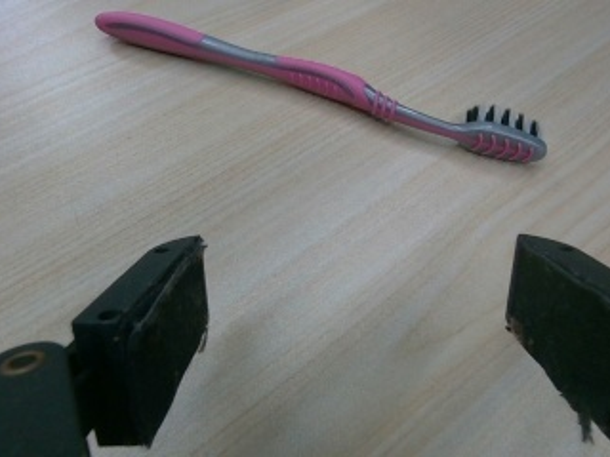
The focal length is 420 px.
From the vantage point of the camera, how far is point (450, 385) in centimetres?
11.4

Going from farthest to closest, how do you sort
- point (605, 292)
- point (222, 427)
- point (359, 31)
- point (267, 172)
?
point (359, 31)
point (267, 172)
point (222, 427)
point (605, 292)

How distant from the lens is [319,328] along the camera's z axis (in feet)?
0.40

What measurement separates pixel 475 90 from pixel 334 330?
118mm

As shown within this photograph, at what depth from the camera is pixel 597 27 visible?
0.19m

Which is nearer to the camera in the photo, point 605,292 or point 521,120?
point 605,292

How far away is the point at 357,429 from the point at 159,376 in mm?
59

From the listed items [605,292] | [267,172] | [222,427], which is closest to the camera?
[605,292]

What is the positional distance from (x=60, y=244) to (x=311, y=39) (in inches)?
5.09

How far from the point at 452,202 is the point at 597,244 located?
51 mm

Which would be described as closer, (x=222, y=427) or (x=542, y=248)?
(x=542, y=248)

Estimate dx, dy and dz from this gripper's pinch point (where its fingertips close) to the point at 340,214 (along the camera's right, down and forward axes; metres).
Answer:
(-0.003, -0.012, 0.027)

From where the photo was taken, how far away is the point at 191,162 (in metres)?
0.15

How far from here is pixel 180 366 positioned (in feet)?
0.27

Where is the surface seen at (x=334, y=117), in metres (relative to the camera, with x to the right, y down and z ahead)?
(0.012, -0.044, 0.161)

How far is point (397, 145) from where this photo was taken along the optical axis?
0.15 m

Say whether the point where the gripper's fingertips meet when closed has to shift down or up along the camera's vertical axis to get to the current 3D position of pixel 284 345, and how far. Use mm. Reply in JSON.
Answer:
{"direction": "down", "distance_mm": 26}

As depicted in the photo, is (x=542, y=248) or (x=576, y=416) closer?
(x=542, y=248)

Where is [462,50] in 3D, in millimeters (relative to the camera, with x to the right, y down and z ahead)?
(70, -80, 181)

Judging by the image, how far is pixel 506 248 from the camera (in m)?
0.14

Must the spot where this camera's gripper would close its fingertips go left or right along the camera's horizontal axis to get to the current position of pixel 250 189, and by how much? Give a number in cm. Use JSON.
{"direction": "left", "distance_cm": 3.4}

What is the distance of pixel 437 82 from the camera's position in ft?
0.56

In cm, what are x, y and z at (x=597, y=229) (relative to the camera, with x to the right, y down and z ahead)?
(10.2, 0.0, 13.8)

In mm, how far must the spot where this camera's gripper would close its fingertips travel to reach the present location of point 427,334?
33

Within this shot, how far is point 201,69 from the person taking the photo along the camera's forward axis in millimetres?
173

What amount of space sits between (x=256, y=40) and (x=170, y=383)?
0.497 ft

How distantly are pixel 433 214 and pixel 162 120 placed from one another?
10.6 cm
